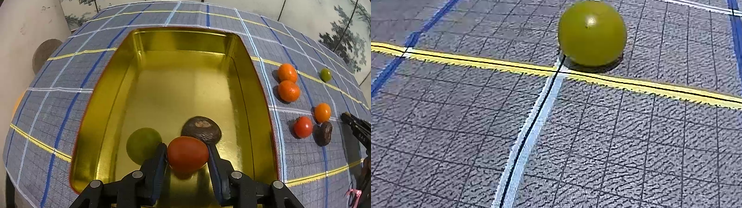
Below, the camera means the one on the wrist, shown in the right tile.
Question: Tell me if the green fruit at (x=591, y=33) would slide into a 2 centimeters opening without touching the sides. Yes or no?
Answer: No

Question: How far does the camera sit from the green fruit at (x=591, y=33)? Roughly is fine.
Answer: 18 centimeters

